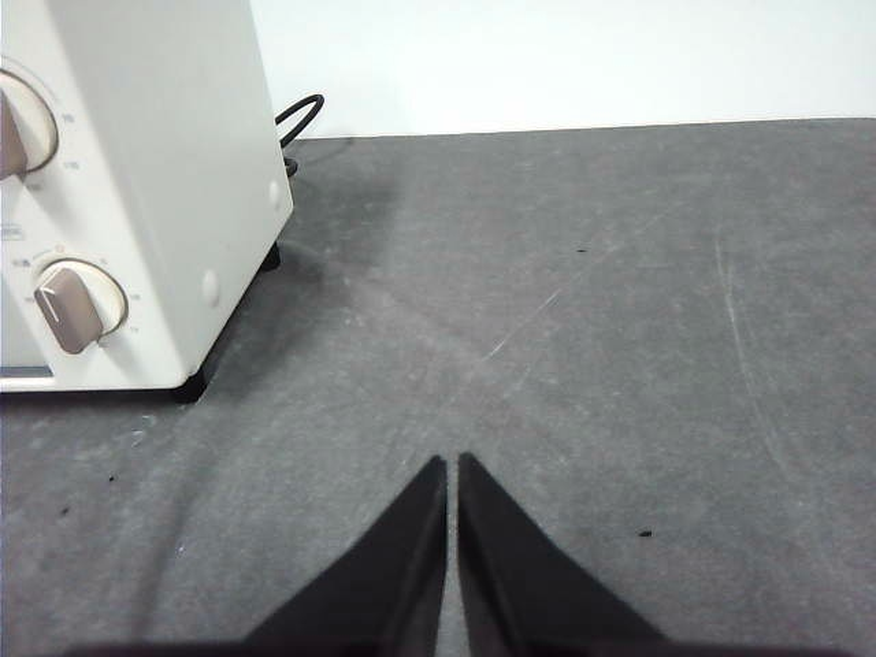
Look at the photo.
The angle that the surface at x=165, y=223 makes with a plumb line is 1 deg.
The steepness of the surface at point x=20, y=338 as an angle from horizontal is 89 deg.
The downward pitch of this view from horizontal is 34 deg.
